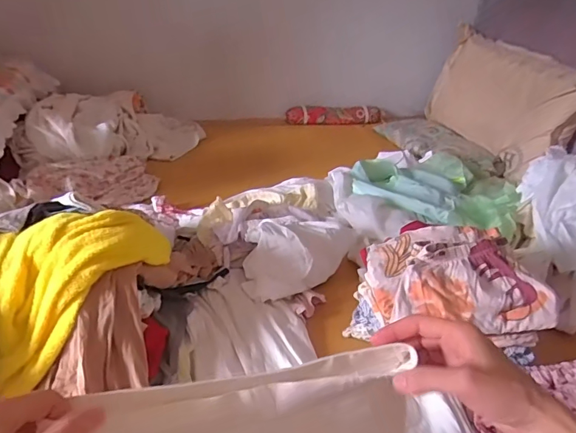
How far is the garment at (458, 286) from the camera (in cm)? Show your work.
Edge pixels: (357, 289), (558, 307)
True size ≈ 33.6 cm
Size in the image = √((558 − 357)² + (307 − 289)²) = 202 px
Focal length ≈ 450 px
Distance from the camera = focal length × true size ÷ size in the image = 450 × 33.6 ÷ 202 = 74.9 cm
